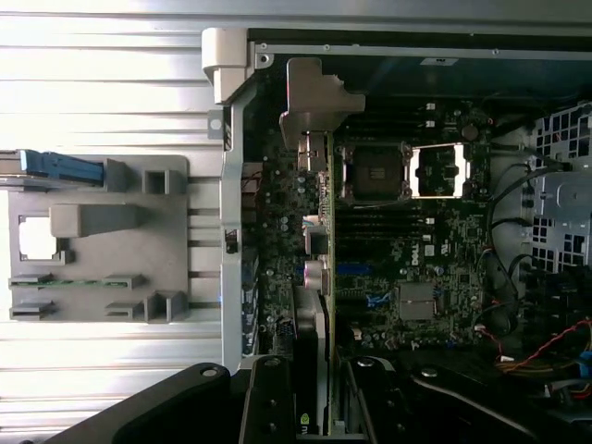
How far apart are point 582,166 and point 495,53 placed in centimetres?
18.7

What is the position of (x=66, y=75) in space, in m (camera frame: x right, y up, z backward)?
(-0.280, 0.185, -0.440)

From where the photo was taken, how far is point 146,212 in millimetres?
447

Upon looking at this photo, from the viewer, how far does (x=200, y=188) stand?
45.3 centimetres

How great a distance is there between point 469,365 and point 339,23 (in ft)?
1.404

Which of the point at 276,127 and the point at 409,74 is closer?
the point at 409,74

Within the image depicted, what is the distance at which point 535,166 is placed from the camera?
454 mm

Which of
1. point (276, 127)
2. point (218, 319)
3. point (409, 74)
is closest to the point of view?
point (409, 74)

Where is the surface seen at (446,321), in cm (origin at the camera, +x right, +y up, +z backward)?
(19.0, -12.0, -45.5)

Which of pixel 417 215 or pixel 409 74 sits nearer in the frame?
pixel 409 74

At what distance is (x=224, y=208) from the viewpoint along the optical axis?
29.0cm

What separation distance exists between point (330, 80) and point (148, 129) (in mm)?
381

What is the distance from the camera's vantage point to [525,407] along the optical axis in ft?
0.272

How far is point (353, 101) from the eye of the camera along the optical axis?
126 mm

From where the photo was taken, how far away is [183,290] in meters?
0.455

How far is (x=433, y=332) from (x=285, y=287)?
0.195 metres

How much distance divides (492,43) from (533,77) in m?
0.095

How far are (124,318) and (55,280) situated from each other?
10.0 cm

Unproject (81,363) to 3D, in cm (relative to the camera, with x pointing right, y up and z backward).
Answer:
(-27.3, -17.6, -46.1)

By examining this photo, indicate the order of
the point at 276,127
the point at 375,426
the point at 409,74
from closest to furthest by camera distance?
1. the point at 375,426
2. the point at 409,74
3. the point at 276,127

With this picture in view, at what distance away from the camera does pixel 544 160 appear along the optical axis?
0.432 metres

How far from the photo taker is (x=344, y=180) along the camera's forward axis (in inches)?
17.17

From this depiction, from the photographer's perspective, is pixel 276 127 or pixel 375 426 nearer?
pixel 375 426
